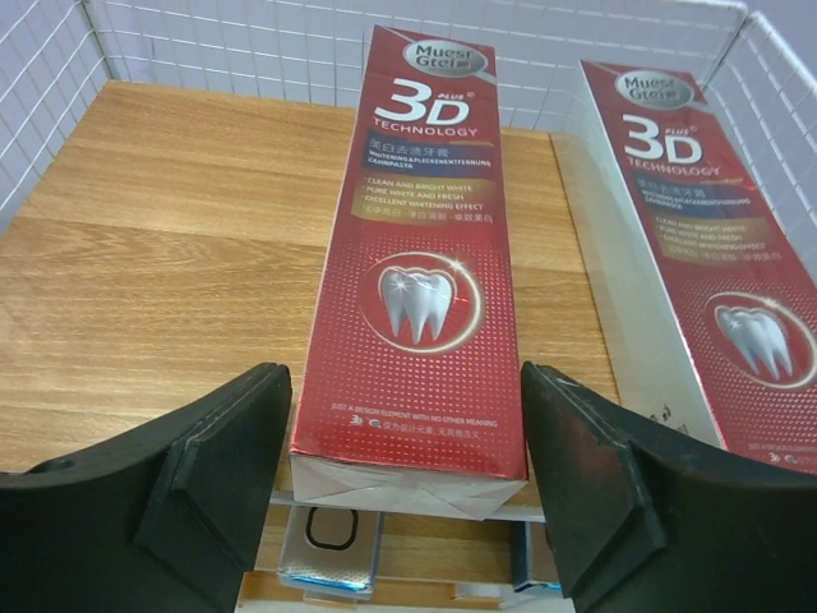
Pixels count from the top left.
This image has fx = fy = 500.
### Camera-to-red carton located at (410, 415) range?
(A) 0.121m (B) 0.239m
(A)

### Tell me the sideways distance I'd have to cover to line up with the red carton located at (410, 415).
0.004m right

